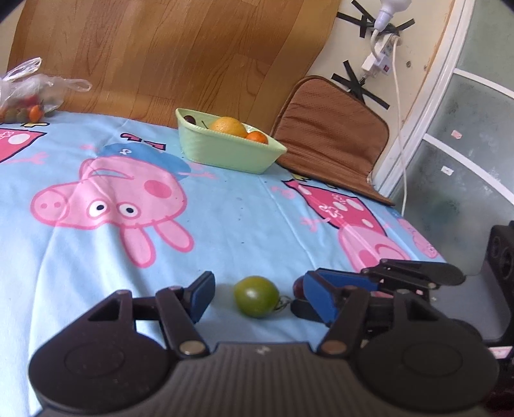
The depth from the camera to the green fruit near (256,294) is 146 millimeters.
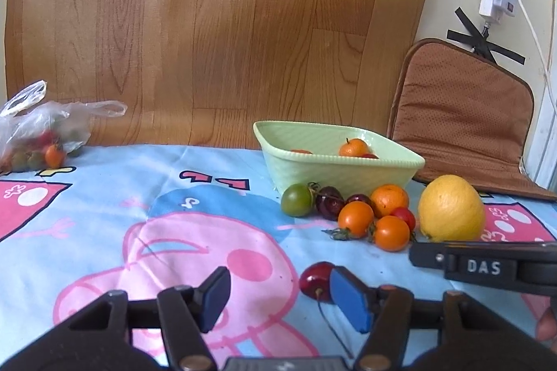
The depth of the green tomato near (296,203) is 265 millimeters.
